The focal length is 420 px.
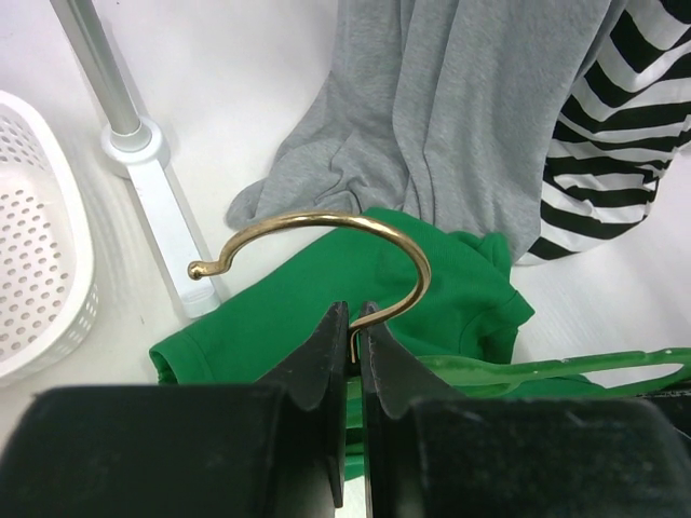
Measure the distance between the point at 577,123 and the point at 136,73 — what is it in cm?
45.0

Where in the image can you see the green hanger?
(561, 369)

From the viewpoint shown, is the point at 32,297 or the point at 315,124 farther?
the point at 315,124

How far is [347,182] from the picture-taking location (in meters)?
0.408

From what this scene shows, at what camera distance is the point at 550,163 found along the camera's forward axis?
43.1 centimetres

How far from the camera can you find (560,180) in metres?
0.434

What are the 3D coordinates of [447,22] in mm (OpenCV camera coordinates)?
(76, -186, 327)

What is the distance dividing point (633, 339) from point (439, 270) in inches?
9.45

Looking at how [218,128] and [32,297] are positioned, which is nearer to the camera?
[32,297]

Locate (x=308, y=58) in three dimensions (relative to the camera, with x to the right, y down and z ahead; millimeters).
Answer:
(-51, -241, 502)

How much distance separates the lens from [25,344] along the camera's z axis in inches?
12.98

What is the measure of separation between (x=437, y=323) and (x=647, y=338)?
0.242 metres

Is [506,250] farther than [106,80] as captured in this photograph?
Yes

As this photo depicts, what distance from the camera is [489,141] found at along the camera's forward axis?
38.5 centimetres

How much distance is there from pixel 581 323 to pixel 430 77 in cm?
28.1

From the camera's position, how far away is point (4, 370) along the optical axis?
0.819 ft

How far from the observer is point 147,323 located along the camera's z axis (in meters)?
0.356

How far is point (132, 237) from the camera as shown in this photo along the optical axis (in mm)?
384
